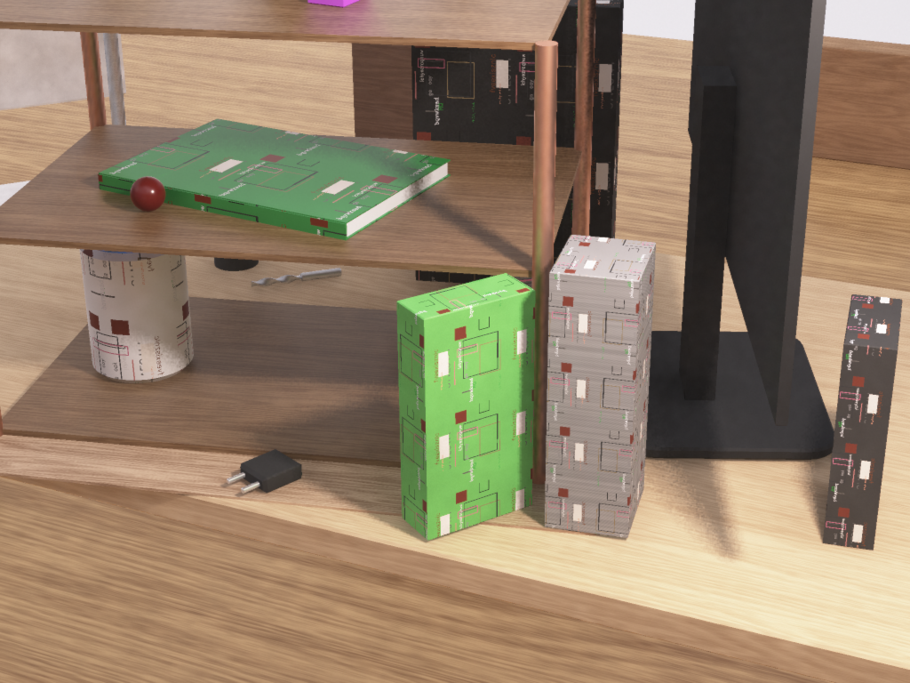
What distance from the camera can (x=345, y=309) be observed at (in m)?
1.54

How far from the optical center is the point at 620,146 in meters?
4.81

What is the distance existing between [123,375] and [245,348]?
121 millimetres

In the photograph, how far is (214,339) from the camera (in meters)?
1.49

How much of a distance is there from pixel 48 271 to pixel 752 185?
0.79 meters

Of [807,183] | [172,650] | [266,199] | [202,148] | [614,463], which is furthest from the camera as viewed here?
[172,650]

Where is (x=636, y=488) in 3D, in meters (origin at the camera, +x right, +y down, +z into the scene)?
(0.134, 0.109, 1.208)

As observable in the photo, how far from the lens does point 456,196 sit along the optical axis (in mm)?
1334

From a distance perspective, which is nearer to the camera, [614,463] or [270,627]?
[614,463]

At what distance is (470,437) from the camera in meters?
1.17

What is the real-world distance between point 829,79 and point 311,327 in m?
3.38

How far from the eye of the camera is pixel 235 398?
1381mm

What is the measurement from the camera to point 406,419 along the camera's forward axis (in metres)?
1.17

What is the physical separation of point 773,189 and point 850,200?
3.43 meters

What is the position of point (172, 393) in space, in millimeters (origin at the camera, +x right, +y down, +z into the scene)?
(-240, 44, 1391)

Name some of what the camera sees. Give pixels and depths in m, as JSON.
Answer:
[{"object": "ball", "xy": [147, 194], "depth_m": 1.290}]

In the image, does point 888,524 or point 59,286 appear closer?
point 888,524

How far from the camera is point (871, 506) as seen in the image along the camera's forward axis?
1162 mm
